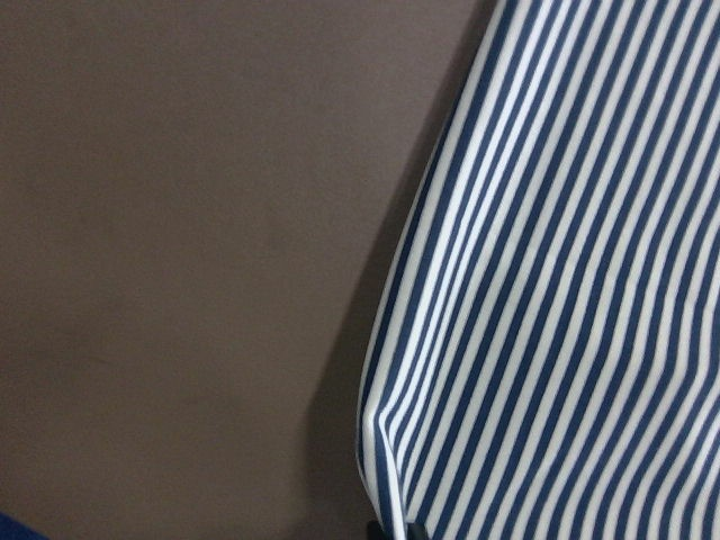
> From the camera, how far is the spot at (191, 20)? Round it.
0.14 metres
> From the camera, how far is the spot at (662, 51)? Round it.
0.15 metres
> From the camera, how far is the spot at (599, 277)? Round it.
0.15 metres
